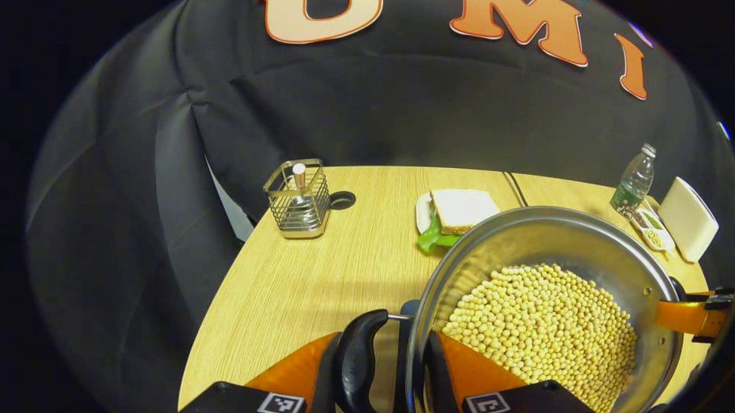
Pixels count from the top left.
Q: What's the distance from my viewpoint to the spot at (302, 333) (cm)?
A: It's roughly 25.5 cm from the lens.
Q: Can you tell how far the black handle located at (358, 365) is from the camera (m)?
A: Somewhere near 0.097 m.
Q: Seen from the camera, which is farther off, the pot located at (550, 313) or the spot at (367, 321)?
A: My answer is the pot located at (550, 313).
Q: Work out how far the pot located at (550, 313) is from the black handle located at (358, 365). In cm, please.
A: Somewhere around 19.5 cm.
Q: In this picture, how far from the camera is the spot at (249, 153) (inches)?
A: It's about 22.1 in away.
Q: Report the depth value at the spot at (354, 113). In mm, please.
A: About 494 mm from the camera.
